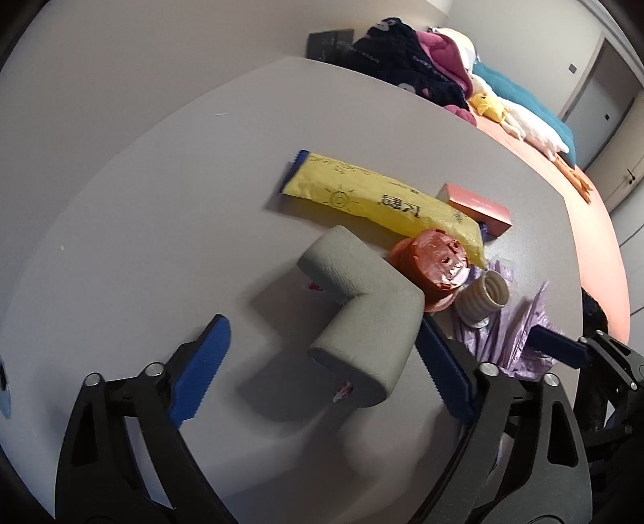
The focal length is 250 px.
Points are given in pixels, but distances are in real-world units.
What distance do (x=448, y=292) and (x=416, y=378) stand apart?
0.049 metres

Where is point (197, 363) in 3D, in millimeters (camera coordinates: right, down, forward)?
(-46, 39, 76)

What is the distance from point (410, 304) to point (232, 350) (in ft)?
0.283

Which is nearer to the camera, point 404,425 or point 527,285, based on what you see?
point 404,425

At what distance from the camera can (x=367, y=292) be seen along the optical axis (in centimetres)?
9.7

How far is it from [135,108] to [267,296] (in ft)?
0.731

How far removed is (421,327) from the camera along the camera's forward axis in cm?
10.3

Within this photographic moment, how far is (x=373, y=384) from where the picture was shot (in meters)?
0.078

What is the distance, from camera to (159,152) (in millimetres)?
169

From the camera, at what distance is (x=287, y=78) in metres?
0.255

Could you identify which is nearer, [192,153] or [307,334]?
[307,334]

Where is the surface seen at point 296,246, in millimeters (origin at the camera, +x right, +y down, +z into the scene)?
(-16, -6, 143)

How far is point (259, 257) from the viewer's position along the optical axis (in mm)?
137

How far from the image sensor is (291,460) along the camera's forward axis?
0.290 feet

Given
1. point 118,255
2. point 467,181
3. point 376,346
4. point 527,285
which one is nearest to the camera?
point 376,346

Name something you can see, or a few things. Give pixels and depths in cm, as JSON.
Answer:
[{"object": "yellow pouch", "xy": [374, 197], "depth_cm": 14.0}, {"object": "foam elbow", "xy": [362, 322], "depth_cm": 8.7}, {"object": "orange lid", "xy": [434, 262], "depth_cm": 11.2}, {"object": "pink box", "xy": [479, 209], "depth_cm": 15.5}]

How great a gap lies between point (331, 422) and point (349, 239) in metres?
0.088

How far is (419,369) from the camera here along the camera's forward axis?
0.117 meters
